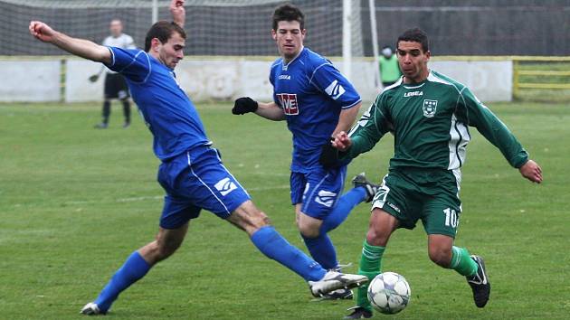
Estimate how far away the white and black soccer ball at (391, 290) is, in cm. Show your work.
Edges: (367, 293), (411, 293)
Physical size ≈ 27.3 cm
Apparent size = 411 − 367 = 44 px
Focal length ≈ 2220 px
Distance from the camera = focal length × physical size / apparent size = 2220 × 27.3 / 44 = 1377.4 cm
